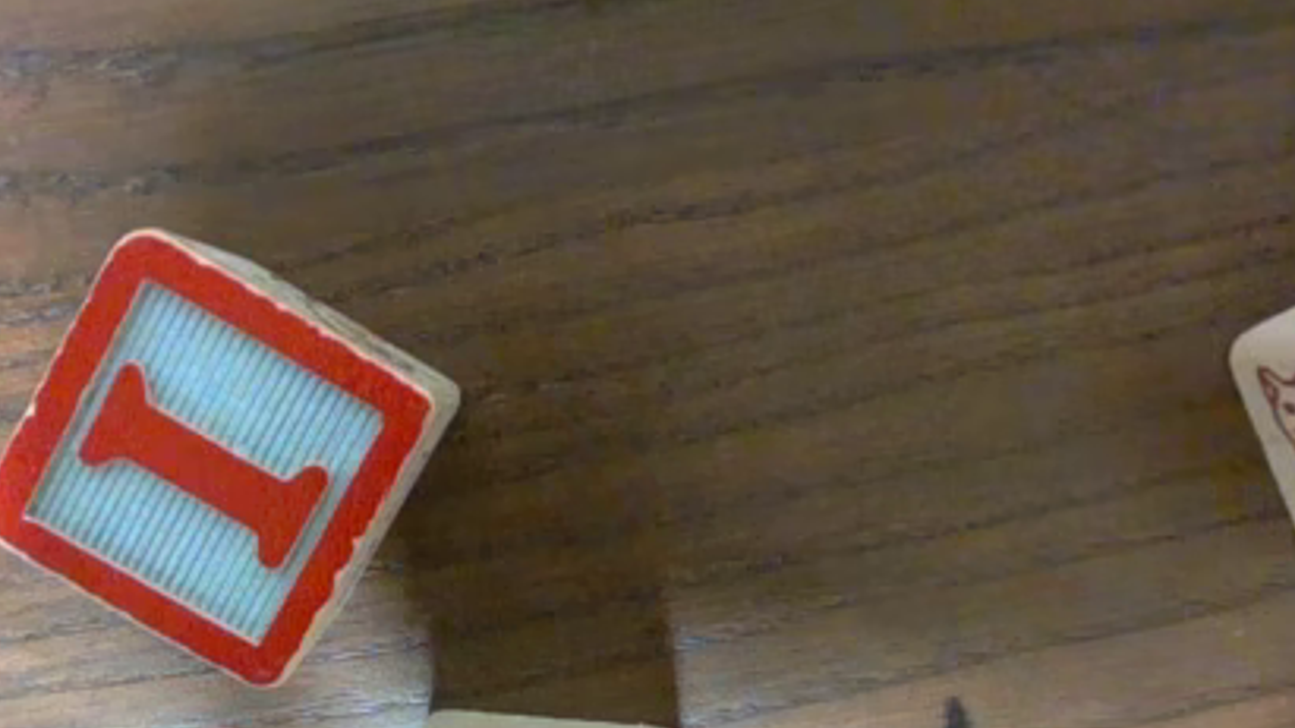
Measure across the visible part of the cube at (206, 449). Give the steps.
Actual size ≈ 3.0 cm
Edge pixels: (55, 362), (374, 546)
Apparent size = √((374 − 55)² + (546 − 362)²) = 368 px
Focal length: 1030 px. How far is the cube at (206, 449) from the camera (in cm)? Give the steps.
Depth = focal length × actual size / apparent size = 1030 × 3.0 / 368 = 8.4 cm
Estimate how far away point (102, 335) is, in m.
0.083
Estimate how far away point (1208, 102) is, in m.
0.112
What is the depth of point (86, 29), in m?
0.108
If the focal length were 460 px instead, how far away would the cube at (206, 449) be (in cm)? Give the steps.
Depth = focal length × actual size / apparent size = 460 × 3.0 / 368 = 3.8 cm
